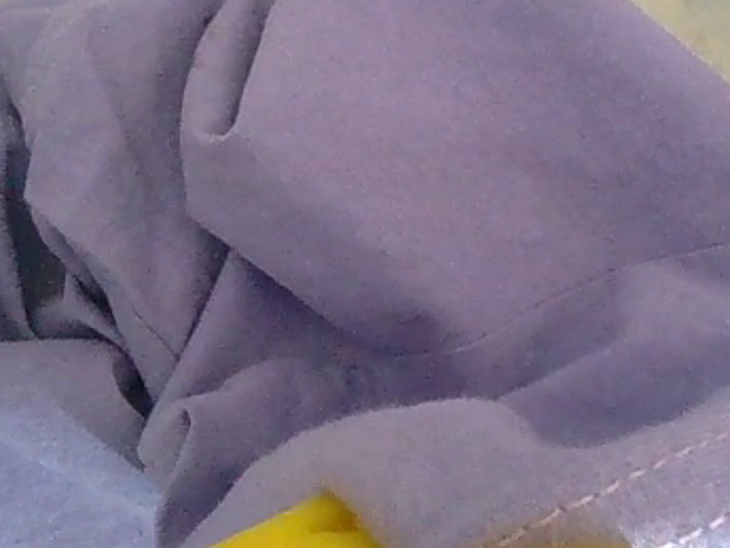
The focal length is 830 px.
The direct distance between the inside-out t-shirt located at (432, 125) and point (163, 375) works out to 80 mm.
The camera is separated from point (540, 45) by 184 mm.
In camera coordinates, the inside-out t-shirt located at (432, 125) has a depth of 179 mm.
